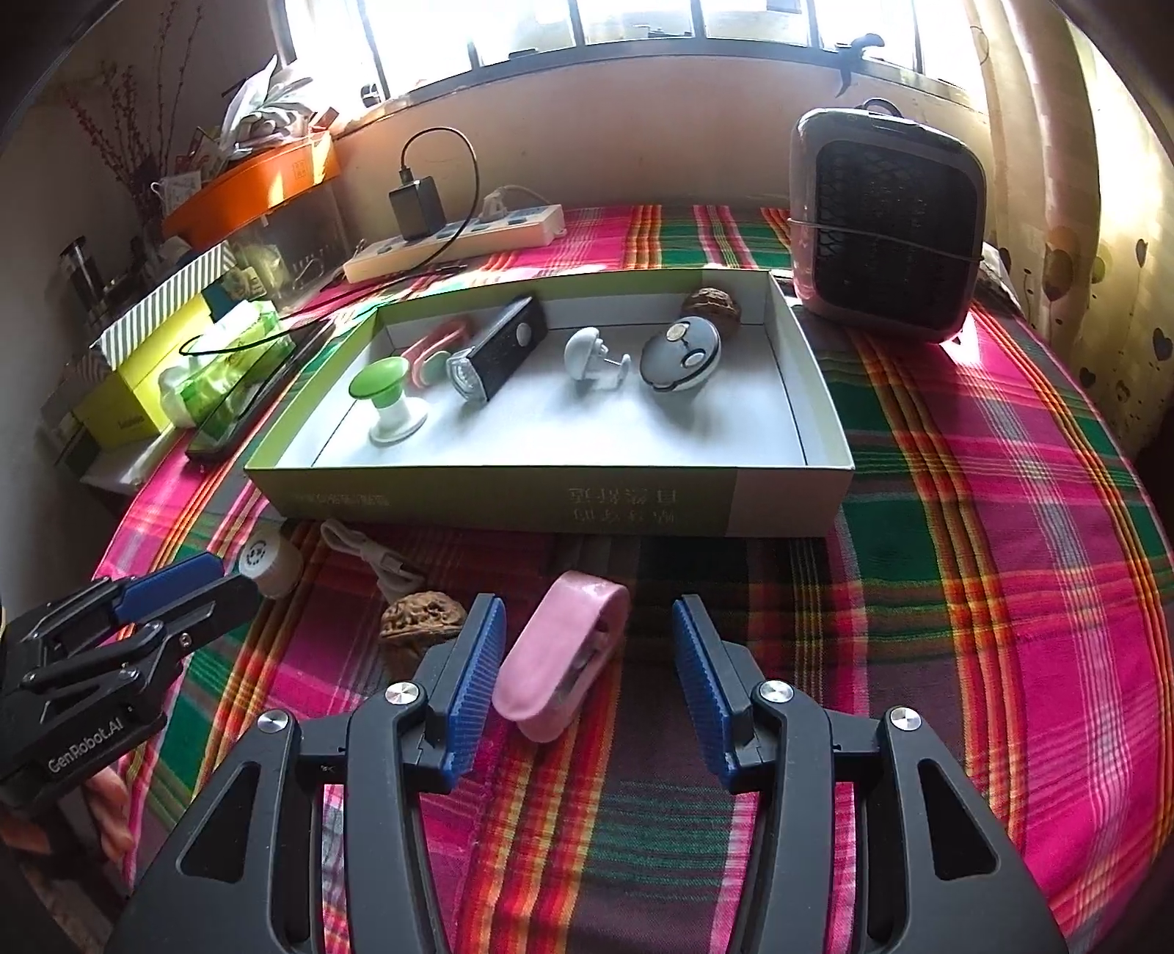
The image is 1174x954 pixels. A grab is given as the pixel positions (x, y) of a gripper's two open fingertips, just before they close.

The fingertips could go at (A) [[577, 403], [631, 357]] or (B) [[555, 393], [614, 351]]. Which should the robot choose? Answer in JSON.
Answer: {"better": "B", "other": "blocked"}

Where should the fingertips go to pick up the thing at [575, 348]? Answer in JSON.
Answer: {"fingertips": [[564, 390], [612, 356]]}

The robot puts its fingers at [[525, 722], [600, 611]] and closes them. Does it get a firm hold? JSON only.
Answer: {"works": false, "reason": "too_narrow"}

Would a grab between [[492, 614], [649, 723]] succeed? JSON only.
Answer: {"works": true}

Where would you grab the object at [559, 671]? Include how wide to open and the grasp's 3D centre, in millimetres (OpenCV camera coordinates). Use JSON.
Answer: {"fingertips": [[508, 637], [627, 695]], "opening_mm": 41, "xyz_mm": [-6, 50, 125]}

